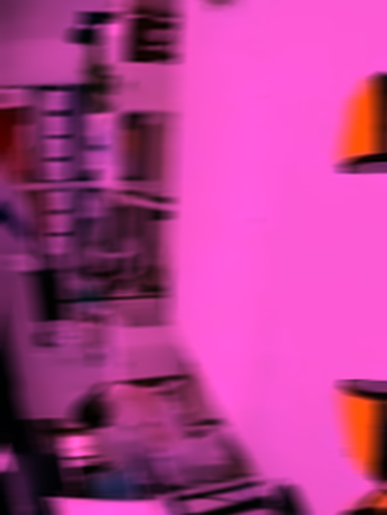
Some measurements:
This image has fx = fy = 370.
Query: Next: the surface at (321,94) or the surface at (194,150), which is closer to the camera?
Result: surface at (321,94)
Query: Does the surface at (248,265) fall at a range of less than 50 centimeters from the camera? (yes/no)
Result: no
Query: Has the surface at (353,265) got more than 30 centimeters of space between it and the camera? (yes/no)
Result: yes
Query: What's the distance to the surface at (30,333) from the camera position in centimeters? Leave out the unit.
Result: 585.6
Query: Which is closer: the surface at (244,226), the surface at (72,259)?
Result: surface at (244,226)
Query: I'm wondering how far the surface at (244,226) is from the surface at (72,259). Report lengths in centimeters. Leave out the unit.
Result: 566.8
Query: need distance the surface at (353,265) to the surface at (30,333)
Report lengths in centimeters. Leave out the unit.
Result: 635.9
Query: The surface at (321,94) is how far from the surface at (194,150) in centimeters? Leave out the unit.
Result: 57.7
